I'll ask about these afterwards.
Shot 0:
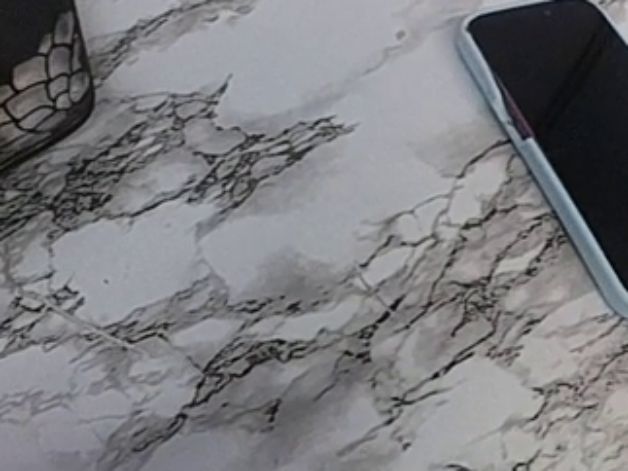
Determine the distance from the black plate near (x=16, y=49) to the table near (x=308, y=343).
18.5 cm.
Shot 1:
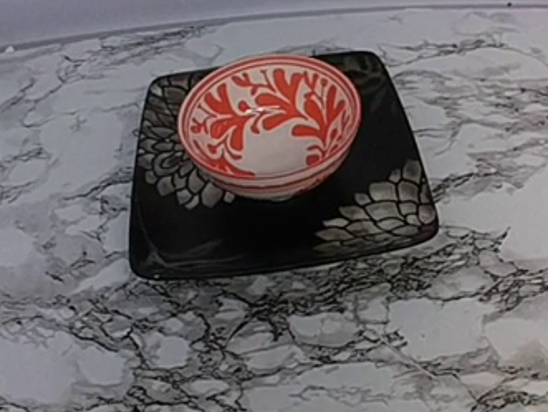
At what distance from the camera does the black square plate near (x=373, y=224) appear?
34.7 cm.
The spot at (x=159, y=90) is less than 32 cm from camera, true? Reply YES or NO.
NO.
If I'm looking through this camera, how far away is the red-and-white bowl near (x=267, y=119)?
39.1 cm.
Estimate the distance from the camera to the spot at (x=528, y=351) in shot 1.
29.2 cm.
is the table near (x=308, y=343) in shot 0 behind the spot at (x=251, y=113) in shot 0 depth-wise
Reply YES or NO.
NO.
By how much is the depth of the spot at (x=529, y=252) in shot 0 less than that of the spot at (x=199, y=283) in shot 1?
11.9 cm.
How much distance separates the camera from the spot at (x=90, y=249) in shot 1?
37.5 cm.
